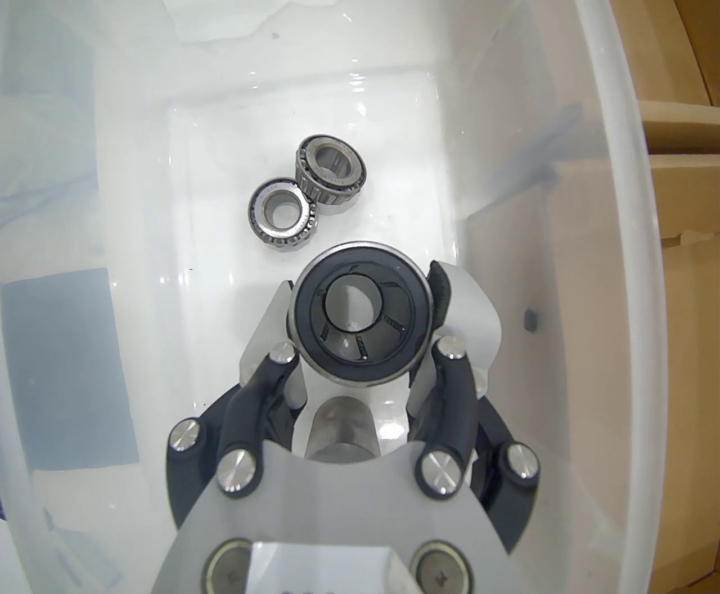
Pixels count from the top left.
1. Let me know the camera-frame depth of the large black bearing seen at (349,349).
10 cm from the camera.
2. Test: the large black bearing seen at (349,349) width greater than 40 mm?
Yes.
